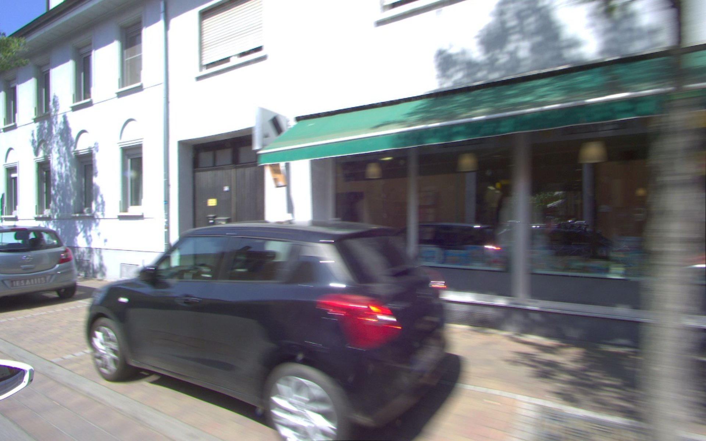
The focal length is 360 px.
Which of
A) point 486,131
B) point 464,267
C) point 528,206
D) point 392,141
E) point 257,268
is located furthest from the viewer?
point 464,267

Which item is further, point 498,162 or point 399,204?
point 399,204

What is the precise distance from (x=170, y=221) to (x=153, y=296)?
6.05m

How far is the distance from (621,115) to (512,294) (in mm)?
2467

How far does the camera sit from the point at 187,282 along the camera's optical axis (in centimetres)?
357

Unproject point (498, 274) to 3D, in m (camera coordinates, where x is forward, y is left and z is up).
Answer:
(5.01, -2.01, -0.64)

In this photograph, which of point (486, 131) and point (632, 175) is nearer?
point (486, 131)

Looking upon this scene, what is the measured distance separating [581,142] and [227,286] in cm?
437

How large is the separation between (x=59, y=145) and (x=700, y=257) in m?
14.8

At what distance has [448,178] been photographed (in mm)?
9716

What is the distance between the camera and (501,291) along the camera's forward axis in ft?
16.2

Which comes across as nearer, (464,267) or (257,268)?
(257,268)

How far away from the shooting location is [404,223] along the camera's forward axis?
33.0 ft

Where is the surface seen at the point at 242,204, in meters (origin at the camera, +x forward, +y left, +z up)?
(8.08, 2.49, 0.49)

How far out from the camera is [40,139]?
11968mm

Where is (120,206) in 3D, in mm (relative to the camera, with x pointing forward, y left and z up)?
(9757, 6286, 532)

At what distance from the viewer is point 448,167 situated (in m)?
9.73

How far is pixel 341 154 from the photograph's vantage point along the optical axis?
474 centimetres

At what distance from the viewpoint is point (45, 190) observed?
471 inches

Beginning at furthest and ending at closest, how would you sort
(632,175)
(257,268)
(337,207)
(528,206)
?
(632,175)
(337,207)
(528,206)
(257,268)

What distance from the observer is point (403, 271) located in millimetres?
2933

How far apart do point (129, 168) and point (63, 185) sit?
10.8ft

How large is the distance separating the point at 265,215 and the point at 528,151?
516 cm
